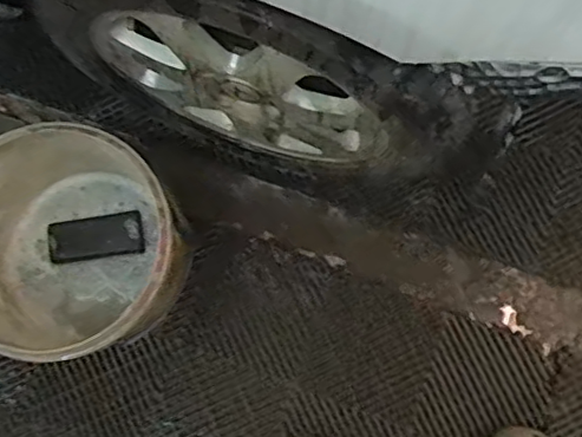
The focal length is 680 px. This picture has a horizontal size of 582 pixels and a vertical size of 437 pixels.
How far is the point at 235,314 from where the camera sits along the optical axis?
3.757ft

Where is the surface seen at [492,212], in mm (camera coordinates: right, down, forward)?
(345, -11, 1162)

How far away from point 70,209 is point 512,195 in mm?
726

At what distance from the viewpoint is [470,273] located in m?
1.157

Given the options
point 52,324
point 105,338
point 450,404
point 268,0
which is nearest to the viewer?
point 268,0

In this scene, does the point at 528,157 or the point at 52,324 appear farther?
the point at 528,157

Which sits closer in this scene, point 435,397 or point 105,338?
point 105,338

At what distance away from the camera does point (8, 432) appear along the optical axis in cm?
106.7

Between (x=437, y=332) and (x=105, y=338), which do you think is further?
(x=437, y=332)

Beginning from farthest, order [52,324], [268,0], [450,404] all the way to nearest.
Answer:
[450,404] > [52,324] > [268,0]

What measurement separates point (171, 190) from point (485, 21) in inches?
29.39

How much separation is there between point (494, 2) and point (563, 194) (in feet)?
2.477

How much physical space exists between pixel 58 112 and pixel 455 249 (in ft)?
2.421

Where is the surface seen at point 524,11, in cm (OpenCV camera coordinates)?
(16.8, -14.9, 48.8)

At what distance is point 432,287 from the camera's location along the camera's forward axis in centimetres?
115.6

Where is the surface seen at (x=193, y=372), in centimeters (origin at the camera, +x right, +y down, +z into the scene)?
(-15.8, 24.9, 109.9)

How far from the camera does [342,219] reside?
1.169 metres

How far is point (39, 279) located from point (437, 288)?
0.647 m

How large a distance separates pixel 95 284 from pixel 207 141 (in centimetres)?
29.3

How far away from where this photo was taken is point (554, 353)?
44.21 inches

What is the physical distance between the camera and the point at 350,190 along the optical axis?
116.4cm

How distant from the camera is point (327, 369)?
1.123 meters

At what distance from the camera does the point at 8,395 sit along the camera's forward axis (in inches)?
43.19
